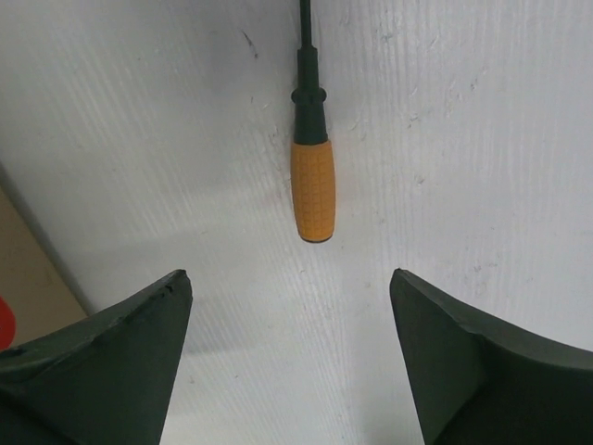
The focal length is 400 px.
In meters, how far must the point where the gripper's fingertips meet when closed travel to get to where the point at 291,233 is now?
0.085

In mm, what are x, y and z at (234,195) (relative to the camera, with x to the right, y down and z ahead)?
(-34, -15, 218)

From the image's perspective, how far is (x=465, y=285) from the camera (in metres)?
0.258

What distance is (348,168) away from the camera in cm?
21.0

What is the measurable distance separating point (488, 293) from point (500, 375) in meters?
0.214

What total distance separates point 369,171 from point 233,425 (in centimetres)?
26.2

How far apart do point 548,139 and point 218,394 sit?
0.288 metres

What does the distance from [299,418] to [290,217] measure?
0.206m

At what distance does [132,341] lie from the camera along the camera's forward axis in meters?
0.093

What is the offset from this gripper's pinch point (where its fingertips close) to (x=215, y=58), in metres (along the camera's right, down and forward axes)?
(-0.034, -0.093, 0.030)

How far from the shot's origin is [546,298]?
266 mm

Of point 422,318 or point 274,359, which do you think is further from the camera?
point 274,359

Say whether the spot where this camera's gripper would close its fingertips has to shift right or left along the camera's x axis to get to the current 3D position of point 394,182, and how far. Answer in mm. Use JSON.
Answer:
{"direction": "right", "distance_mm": 55}

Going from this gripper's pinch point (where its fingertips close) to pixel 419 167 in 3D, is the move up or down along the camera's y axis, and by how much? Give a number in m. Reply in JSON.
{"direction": "up", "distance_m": 0.048}

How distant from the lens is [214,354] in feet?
0.957

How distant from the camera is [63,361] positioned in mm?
67

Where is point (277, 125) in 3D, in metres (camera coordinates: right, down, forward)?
(-0.010, -0.048, 0.197)

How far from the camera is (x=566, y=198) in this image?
0.223 meters

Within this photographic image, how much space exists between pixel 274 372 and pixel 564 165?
0.235 metres

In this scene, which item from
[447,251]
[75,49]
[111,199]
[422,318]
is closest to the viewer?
[422,318]

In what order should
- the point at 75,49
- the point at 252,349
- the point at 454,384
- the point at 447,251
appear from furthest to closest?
the point at 252,349, the point at 447,251, the point at 75,49, the point at 454,384

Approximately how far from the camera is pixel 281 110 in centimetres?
19.3

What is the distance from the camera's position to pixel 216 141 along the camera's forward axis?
7.91 inches

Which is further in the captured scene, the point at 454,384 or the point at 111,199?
the point at 111,199

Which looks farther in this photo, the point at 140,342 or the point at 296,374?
the point at 296,374

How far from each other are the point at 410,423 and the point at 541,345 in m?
0.318

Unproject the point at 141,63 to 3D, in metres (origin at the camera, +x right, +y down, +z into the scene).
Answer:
(-0.070, -0.072, 0.180)
